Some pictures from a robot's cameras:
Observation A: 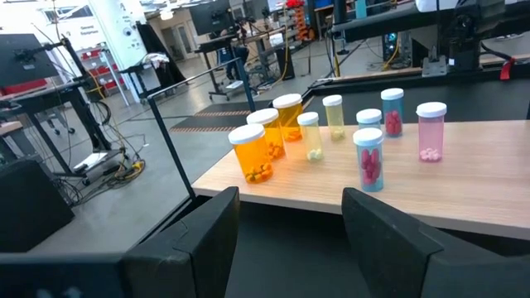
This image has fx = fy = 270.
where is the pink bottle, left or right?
Right
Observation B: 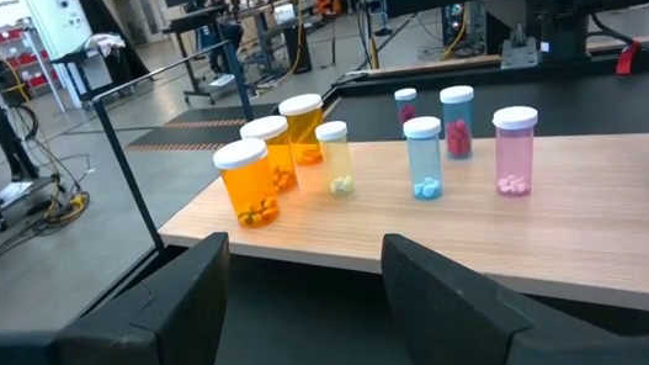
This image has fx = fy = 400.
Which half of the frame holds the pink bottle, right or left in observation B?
Right
